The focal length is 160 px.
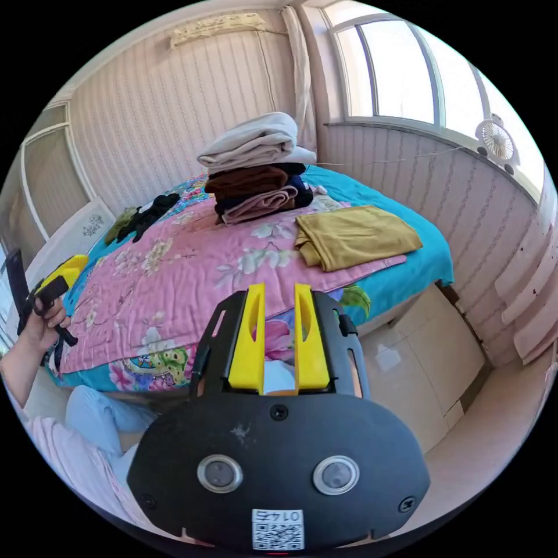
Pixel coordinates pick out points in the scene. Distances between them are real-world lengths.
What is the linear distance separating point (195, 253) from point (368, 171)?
4.634 ft

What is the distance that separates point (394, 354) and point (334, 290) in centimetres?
65.4

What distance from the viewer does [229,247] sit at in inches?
17.43

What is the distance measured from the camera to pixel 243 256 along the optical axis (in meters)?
0.408

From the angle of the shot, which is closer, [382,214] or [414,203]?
[382,214]

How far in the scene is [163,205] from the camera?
85.3cm

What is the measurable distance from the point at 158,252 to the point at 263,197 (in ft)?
1.492

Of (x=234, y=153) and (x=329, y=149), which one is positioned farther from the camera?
(x=329, y=149)

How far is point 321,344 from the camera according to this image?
0.072 m

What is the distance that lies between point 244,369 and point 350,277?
0.296 metres

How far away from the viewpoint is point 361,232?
0.350 meters

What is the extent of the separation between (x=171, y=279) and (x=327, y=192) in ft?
2.117

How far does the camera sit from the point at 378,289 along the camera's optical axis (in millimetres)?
308

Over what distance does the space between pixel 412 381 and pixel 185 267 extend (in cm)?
104.0

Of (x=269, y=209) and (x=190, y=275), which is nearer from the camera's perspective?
(x=190, y=275)

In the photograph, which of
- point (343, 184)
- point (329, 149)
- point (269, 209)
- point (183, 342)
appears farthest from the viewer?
point (329, 149)

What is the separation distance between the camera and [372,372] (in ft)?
2.014

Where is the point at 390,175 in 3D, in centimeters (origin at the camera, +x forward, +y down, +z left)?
(86.1, -78.5, -79.7)

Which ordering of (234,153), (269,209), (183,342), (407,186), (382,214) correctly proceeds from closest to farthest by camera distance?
1. (183,342)
2. (234,153)
3. (382,214)
4. (269,209)
5. (407,186)

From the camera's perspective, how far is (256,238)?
1.460ft

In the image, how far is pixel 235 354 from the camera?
68 millimetres

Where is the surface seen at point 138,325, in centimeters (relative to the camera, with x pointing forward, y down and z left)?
(31.8, 10.6, 37.0)

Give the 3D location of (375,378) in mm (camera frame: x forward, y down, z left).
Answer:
(593, 428, -431)
